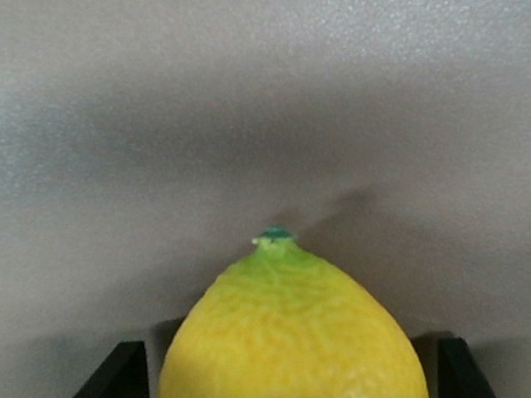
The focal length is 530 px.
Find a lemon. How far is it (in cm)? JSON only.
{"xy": [292, 384], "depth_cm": 10.5}
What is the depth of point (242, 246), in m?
0.141
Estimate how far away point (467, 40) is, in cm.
12.9
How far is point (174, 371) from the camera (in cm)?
11.8
